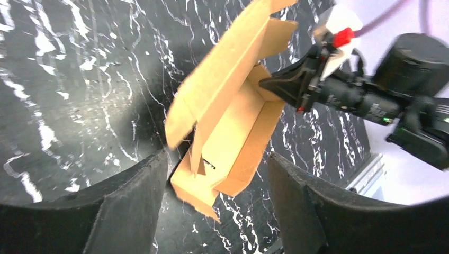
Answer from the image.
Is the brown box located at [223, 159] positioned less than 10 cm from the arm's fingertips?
no
